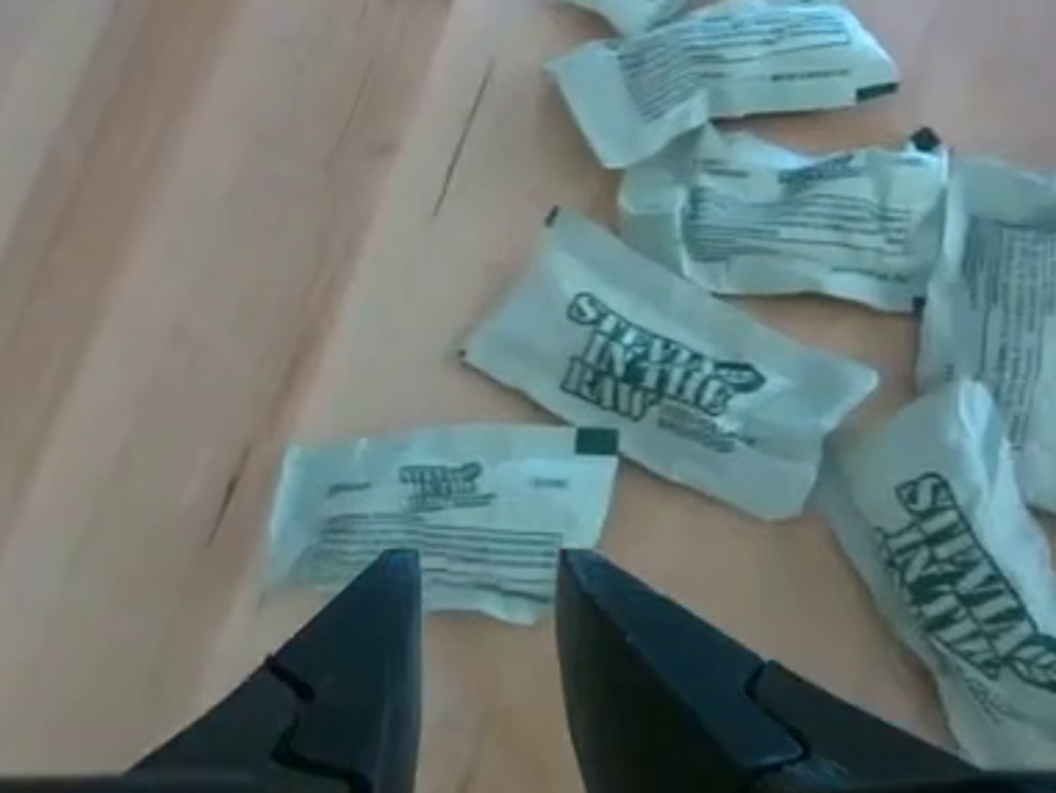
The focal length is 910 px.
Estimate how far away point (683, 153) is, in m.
0.156
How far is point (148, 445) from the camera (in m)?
0.159
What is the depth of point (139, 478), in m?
0.157
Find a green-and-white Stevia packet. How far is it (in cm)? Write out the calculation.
Position in the image: (916, 500)
Edge pixels: (912, 648), (1053, 571)
Apparent span = sqrt((1053 - 912)^2 + (648 - 571)^2) = 161 px
Actual span: about 2.0 cm
Distance from the camera = focal length * actual span / apparent span = 910 * 2.0 / 161 = 11.3 cm
